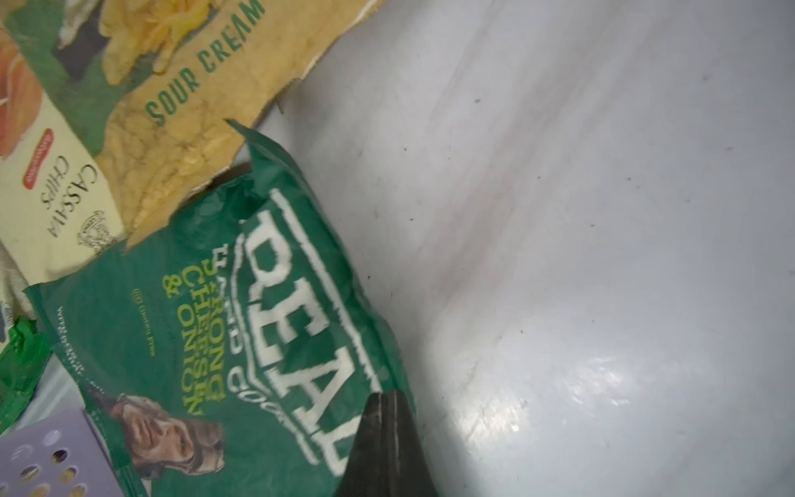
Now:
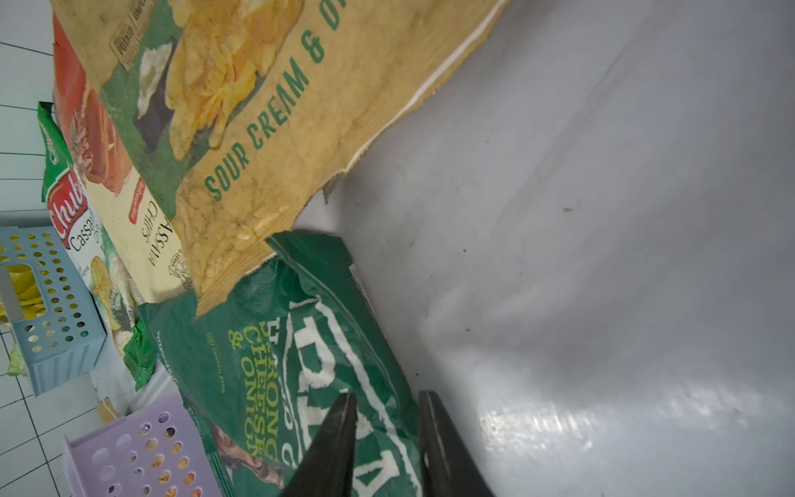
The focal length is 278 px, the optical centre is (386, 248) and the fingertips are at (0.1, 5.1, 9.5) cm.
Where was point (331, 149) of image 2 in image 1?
[286, 67]
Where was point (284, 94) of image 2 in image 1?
[239, 23]
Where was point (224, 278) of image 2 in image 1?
[164, 207]
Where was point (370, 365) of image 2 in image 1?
[328, 251]
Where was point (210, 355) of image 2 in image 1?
[136, 316]
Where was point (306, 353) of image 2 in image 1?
[259, 253]
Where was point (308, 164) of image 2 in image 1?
[263, 84]
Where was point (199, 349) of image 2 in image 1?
[121, 313]
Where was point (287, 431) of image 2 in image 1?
[234, 356]
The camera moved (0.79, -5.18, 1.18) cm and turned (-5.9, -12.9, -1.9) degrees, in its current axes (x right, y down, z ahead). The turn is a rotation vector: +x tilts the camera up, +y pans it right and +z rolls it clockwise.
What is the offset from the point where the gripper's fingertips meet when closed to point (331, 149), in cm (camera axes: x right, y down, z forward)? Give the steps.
Match in image 1: (286, 67)
Lens distortion: small
With the camera's turn undone = (286, 67) rotated by (5.9, 12.9, 1.9) degrees = (354, 32)
Shift in y = 32 - 149 = -117 px
Pixels from centre = 32 - 248 = -216 px
Depth = (focal length · move down - pixels from centre · move ahead) / shift = (278 · (-5.18) - (-216) · 1.18) / (-117) = (-1440.04 - (-254.88)) / (-117) = -1185.16 / (-117) = 10.1 cm
Right of the camera ≈ -2.0 cm
Down from the camera ≈ -3.4 cm
Offset = (right, down, depth) - fingertips = (-2.0, -3.4, 10.1) - (0.1, 5.1, 9.5) = (-2.1, -8.5, 0.6) cm
Between the fingers? no
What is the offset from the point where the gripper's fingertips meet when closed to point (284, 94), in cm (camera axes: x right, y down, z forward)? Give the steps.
Match in image 1: (239, 23)
Lens distortion: small
With the camera's turn undone = (239, 23) rotated by (5.9, 12.9, 1.9) degrees = (310, -9)
Shift in y = -9 - 94 = -103 px
Pixels from centre = -9 - 248 = -257 px
Depth = (focal length · move down - pixels from centre · move ahead) / shift = (278 · (-5.18) - (-257) · 1.18) / (-103) = (-1440.04 - (-303.26)) / (-103) = -1136.78 / (-103) = 11.0 cm
Right of the camera ≈ -4.1 cm
Down from the camera ≈ -5.6 cm
Offset = (right, down, depth) - fingertips = (-4.1, -5.6, 11.0) - (0.1, 5.1, 9.5) = (-4.2, -10.7, 1.5) cm
Between the fingers? no
